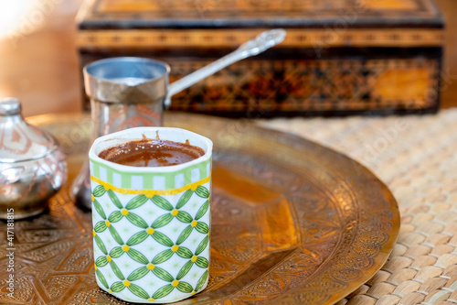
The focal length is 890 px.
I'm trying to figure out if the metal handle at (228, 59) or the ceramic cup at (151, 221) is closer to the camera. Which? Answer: the ceramic cup
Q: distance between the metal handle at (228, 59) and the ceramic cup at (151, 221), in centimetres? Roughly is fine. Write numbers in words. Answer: twelve centimetres
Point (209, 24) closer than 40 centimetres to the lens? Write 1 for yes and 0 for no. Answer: 0
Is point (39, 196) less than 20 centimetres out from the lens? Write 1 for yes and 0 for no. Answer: 0
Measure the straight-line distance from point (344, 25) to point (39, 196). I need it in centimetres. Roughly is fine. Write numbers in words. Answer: twenty-seven centimetres
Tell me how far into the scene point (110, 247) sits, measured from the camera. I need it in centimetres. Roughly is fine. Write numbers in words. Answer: thirty-six centimetres
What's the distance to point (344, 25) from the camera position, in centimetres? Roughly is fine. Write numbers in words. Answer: sixty centimetres
